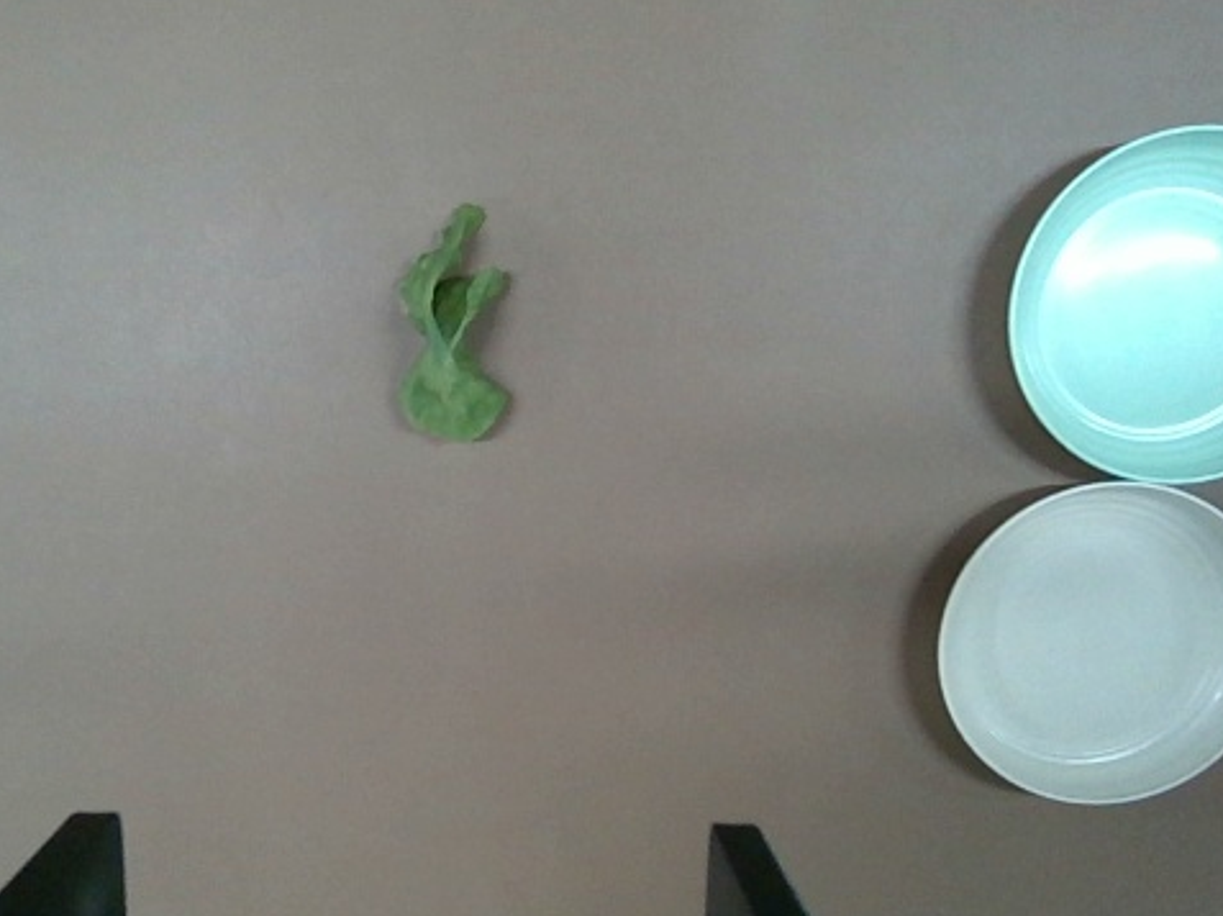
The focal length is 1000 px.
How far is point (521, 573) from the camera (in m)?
0.616
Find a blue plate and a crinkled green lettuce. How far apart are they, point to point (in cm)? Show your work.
Blue plate: pixel (1152, 286), depth ≈ 56.7 cm
Crinkled green lettuce: pixel (452, 401), depth ≈ 56.7 cm
Difference in the image plane ≈ 40.8 cm
Depth difference = 56.7 − 56.7 = 0.0 cm
Straight-line distance = √(difference in the image plane² + depth difference²) = √(40.8² + 0.0²) = 40.8 cm
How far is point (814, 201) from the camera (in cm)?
57.7
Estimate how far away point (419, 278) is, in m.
0.568
